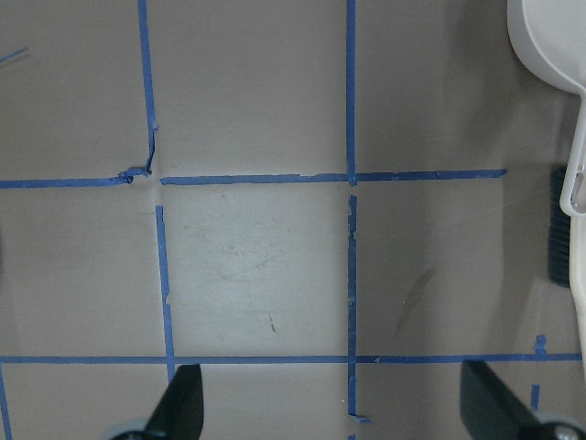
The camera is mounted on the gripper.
<question>Range to the point at (21, 343)? Give it in centimeters. Digits only.</question>
<answer>57.0</answer>
<question>How far apart are the point at (219, 352) and the point at (303, 243) in real space, point to point? Give it in centimeters. Digits only.</question>
<answer>18.5</answer>
<question>Please give distance of the point at (214, 189) from the point at (302, 15). Give it in centimeters. Digits only.</question>
<answer>22.7</answer>
<question>From the camera's point of view, is the point at (302, 15) or the point at (219, 352) farther away?</question>
<answer>point at (219, 352)</answer>
<question>Q: distance between the point at (1, 80) and the point at (385, 261)? Give it in centimeters. Digits only.</question>
<answer>51.7</answer>
<question>is the point at (214, 189) closer than 20 centimeters to the camera</question>
<answer>No.</answer>
